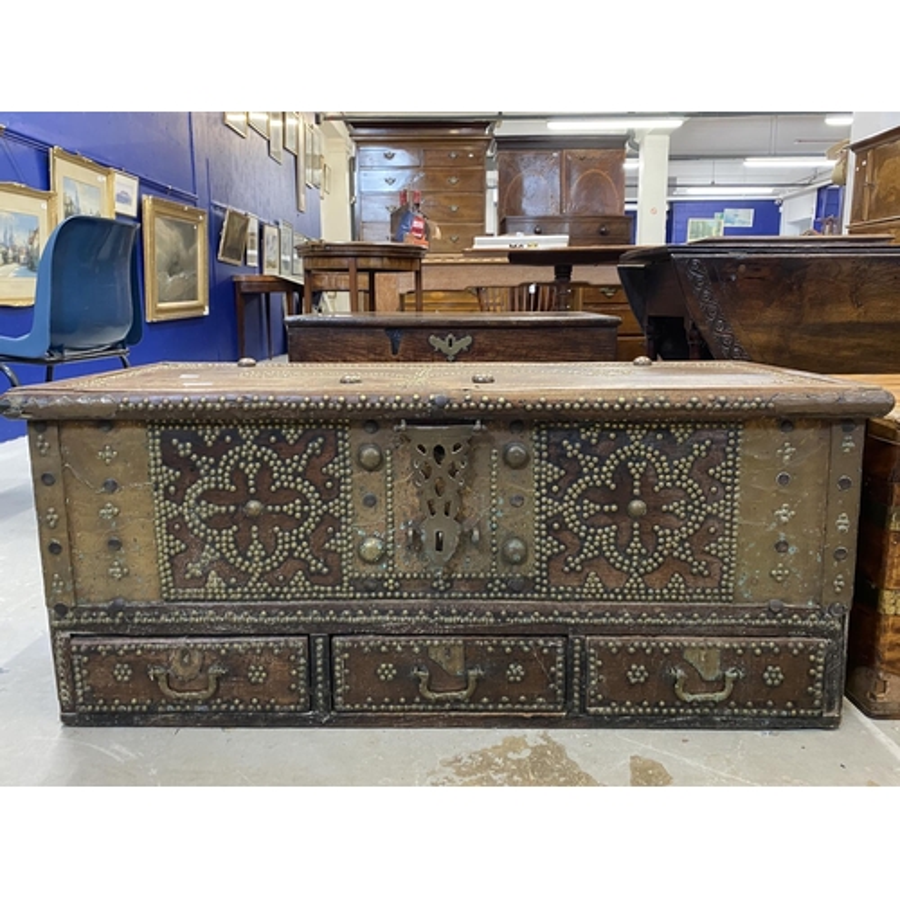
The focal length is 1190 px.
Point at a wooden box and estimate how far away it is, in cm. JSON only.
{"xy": [450, 337], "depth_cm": 326.6}
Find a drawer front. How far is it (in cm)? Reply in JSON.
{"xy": [711, 677], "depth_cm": 184.2}
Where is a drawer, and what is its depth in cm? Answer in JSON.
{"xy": [189, 675], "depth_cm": 185.4}
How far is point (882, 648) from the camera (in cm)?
185.6
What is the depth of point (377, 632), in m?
1.854
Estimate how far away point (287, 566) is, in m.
1.845
